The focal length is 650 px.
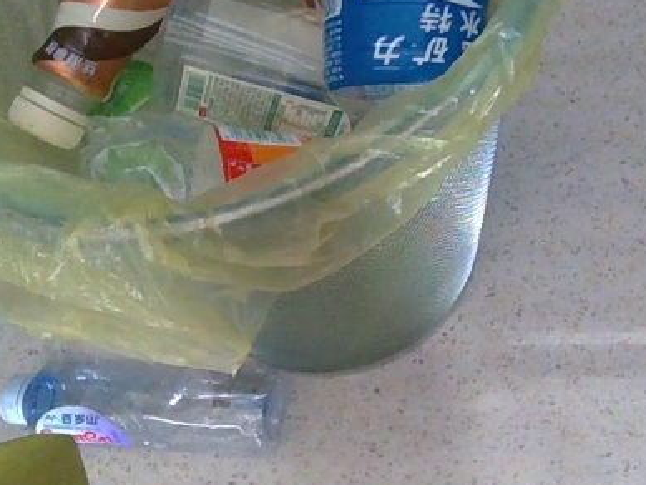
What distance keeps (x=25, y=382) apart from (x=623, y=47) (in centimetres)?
50.8

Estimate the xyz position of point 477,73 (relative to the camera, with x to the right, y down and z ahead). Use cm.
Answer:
(4.5, -4.9, 18.4)

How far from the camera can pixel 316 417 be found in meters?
0.435

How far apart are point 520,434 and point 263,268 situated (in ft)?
0.912

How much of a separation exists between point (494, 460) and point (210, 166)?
10.75 inches

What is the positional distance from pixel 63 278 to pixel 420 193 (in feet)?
0.330

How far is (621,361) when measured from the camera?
406 millimetres

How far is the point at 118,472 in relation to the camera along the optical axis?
448 mm

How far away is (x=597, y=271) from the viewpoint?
0.434m

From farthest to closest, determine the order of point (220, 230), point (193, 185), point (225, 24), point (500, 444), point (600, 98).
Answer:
point (600, 98) > point (500, 444) > point (225, 24) > point (193, 185) > point (220, 230)

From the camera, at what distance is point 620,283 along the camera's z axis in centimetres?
42.7

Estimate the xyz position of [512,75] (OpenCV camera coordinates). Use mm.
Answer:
(56, -49, 185)

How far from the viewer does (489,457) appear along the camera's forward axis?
40.1cm

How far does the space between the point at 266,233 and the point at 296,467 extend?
284 millimetres

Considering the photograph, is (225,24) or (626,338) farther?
(626,338)

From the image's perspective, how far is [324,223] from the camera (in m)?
0.184

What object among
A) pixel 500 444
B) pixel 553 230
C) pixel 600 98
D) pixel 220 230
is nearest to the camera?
pixel 220 230

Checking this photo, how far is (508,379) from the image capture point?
0.418 meters

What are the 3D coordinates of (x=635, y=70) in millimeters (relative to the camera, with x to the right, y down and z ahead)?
(251, -138, 494)

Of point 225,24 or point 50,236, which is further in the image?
point 225,24

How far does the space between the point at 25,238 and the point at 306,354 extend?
0.217 metres

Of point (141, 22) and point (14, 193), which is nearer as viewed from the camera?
point (14, 193)

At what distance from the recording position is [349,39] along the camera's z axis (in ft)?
0.761
